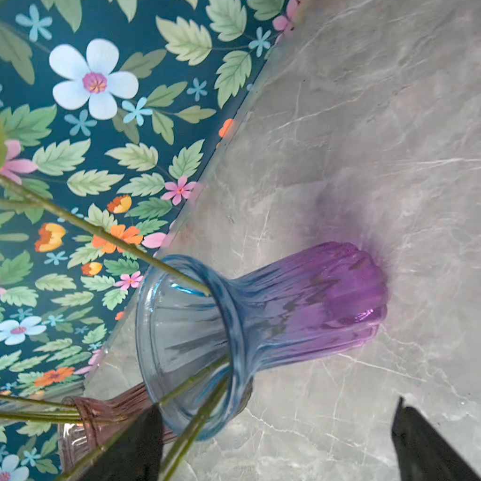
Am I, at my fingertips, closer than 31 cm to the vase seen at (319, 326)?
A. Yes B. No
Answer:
A
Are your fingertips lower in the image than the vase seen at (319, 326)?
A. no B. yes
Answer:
B
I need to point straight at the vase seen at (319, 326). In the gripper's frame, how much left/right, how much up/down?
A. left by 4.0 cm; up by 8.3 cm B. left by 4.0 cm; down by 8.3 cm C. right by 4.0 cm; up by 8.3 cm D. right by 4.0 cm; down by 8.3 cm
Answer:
D
